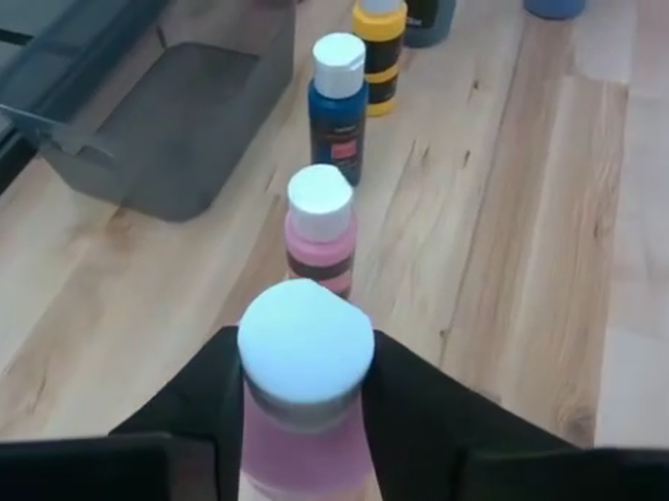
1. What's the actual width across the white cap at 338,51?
0.9 inches.
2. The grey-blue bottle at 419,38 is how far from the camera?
14.8 inches.
